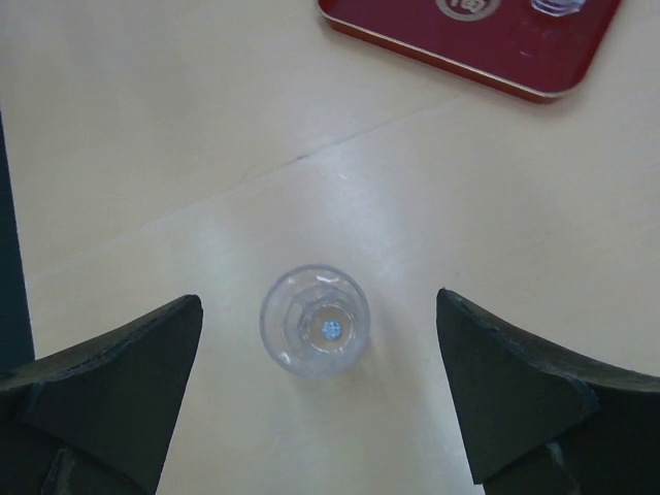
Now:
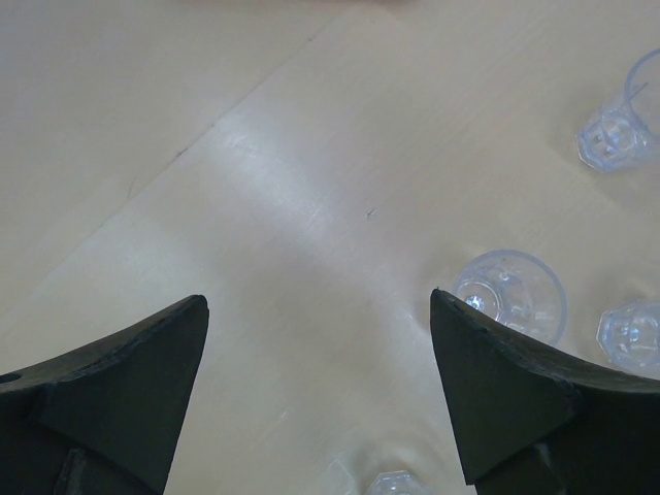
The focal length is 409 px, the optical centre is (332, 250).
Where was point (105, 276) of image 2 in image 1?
[181, 251]
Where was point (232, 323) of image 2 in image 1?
[278, 336]
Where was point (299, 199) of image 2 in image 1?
[382, 240]
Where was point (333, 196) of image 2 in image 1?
[416, 248]
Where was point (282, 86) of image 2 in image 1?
[400, 132]
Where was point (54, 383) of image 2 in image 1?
on the gripper
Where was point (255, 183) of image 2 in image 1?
[345, 212]
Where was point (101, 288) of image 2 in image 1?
[173, 260]
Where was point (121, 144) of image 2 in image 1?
[238, 140]
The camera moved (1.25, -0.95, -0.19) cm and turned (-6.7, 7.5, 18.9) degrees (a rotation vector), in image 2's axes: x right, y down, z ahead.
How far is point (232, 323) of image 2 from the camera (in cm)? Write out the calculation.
Same point in image 1: (278, 336)
Lens distortion: small
With the camera's turn undone = (278, 336) rotated by (6.7, -7.5, -18.9) degrees = (248, 311)
Disparity in x = 248 - 232 = 16 px
Pixels from centre = 248 - 332 = -84 px
Depth = (focal length · move right - pixels from centre · move ahead) / disparity = (409 · 1.25 - (-84) · (-0.19)) / 16 = (511.25 - 15.96) / 16 = 495.29 / 16 = 31.0 cm
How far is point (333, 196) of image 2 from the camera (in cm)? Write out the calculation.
Same point in image 1: (416, 248)
Lens distortion: small
With the camera's turn undone = (416, 248) rotated by (6.7, -7.5, -18.9) degrees = (350, 183)
Disparity in x = 350 - 333 = 17 px
Pixels from centre = 350 - 332 = 18 px
Depth = (focal length · move right - pixels from centre · move ahead) / disparity = (409 · 1.25 - 18 · (-0.19)) / 17 = (511.25 - (-3.42)) / 17 = 514.67 / 17 = 30.3 cm
